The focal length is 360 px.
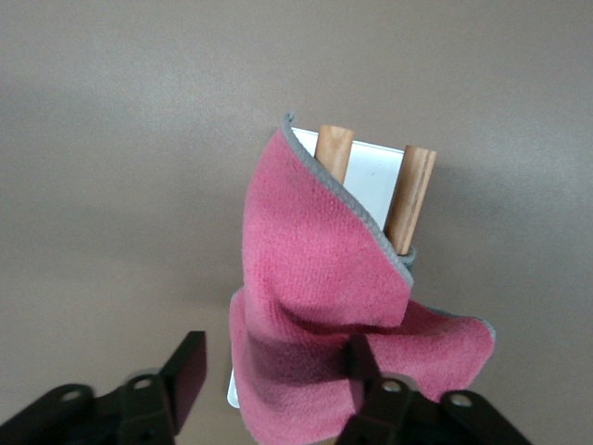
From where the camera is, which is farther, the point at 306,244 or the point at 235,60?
the point at 235,60

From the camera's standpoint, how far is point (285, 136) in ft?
0.493

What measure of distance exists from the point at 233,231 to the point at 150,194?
7.1 centimetres

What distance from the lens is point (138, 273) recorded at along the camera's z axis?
11.61 inches

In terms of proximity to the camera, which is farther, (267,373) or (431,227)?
(431,227)

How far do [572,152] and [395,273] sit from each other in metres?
0.201

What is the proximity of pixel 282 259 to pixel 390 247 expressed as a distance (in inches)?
1.98

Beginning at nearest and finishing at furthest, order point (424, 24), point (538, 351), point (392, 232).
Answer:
1. point (392, 232)
2. point (424, 24)
3. point (538, 351)

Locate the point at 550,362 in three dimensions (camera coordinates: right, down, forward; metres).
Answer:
(0.214, 0.116, 0.303)

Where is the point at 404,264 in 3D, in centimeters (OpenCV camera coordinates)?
(5.0, 1.8, 17.2)

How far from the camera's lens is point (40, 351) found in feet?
1.028

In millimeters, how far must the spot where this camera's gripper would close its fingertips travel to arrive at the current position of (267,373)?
12

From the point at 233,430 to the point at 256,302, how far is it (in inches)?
9.39

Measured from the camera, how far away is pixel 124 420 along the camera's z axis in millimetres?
93

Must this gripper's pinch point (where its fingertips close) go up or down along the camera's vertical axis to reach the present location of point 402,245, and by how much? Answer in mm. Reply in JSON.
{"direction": "up", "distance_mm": 53}

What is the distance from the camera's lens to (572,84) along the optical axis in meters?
0.254

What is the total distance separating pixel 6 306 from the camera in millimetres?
304

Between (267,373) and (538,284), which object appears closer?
(267,373)

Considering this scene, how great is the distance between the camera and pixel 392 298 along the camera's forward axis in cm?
17.3

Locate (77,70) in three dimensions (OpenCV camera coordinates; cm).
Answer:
(-16.3, -11.4, 26.1)

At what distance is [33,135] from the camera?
272 millimetres

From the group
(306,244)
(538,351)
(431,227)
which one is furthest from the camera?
(538,351)

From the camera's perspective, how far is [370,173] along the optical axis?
26.4cm

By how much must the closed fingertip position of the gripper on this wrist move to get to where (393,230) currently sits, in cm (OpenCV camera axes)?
(5.7, -6.0, 1.4)

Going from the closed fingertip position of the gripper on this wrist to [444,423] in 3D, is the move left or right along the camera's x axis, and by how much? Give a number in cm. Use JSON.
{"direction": "right", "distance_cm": 5.1}

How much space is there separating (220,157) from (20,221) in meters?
0.173

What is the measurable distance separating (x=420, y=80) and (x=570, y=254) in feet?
0.598
